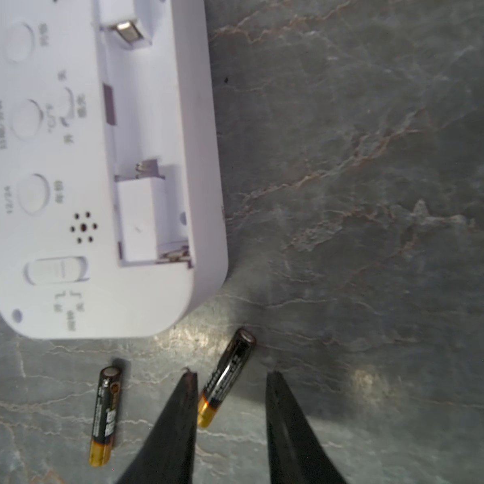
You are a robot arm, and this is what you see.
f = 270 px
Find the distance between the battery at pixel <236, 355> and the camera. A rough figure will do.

That's 117 millimeters.

